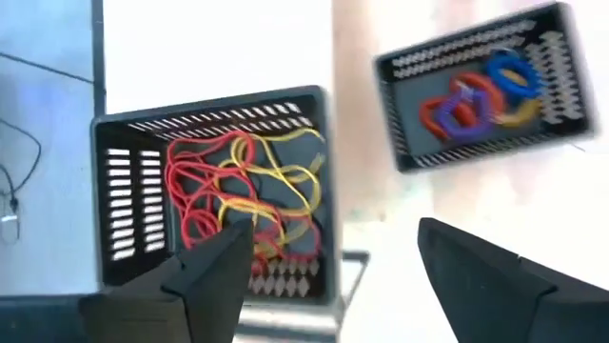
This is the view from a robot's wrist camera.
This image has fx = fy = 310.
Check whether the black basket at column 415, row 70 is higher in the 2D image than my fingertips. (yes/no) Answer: yes
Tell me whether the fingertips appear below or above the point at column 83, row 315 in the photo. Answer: above
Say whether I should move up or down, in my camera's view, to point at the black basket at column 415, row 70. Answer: up
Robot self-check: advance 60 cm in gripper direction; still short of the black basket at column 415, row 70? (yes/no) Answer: no
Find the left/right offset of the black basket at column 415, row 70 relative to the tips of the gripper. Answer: 10.5 cm right
